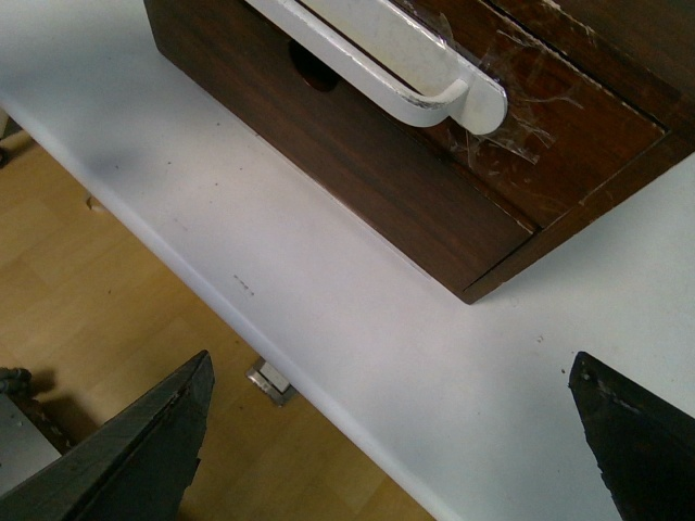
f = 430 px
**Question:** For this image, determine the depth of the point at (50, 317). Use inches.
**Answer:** 39.8

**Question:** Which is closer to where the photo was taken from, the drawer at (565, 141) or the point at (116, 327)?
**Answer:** drawer at (565, 141)

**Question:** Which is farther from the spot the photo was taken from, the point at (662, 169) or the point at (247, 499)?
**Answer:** point at (247, 499)

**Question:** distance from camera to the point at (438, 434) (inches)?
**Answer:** 11.8

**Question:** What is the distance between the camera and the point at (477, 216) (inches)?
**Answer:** 10.0

